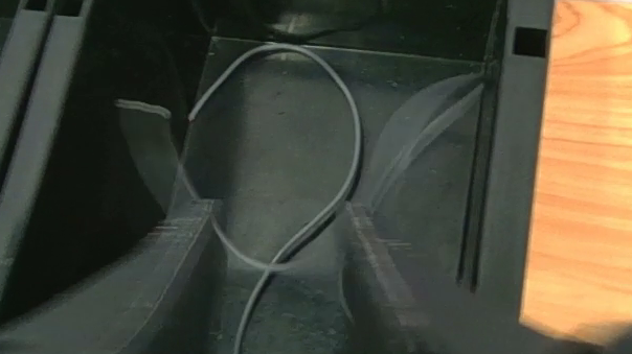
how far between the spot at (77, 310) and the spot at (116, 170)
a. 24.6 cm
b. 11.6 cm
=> b
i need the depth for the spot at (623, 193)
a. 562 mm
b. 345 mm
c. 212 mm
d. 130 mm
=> c
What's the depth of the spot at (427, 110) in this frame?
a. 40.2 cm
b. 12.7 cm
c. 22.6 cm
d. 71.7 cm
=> c
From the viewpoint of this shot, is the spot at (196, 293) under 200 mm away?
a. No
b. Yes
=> b
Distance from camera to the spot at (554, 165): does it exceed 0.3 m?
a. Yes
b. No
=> b
